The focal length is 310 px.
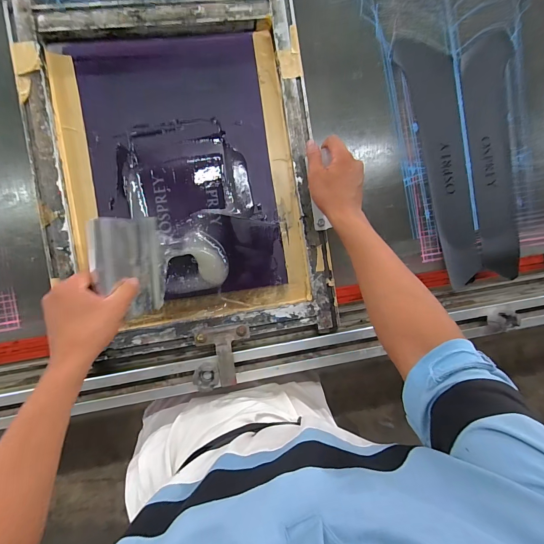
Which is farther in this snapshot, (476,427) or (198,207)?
(198,207)

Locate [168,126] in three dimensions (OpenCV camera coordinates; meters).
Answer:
(-0.165, -0.232, 0.504)

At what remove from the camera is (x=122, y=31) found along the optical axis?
48.3 centimetres

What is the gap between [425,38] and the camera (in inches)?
21.57

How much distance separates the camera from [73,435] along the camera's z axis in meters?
1.261

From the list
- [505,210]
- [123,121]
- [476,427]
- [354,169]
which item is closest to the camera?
[476,427]

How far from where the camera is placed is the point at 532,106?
563 mm

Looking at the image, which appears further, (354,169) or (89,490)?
(89,490)

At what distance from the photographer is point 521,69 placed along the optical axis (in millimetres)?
555

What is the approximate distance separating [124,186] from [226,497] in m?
0.448

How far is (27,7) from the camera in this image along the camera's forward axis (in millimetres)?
463

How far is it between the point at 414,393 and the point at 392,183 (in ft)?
1.185

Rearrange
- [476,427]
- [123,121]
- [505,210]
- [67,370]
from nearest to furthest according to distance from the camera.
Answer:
[476,427]
[67,370]
[123,121]
[505,210]

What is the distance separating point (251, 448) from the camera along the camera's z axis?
0.344 m

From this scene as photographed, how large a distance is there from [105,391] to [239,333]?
0.763 feet

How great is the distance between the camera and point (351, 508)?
224 millimetres

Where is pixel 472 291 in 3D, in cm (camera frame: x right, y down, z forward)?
(36.4, 3.6, 56.4)

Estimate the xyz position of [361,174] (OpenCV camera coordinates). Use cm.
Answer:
(12.7, -13.9, 44.6)

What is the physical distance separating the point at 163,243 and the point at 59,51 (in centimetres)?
33.3

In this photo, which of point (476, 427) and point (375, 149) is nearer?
point (476, 427)

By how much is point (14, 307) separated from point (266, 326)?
1.288 feet

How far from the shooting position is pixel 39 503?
0.293 meters
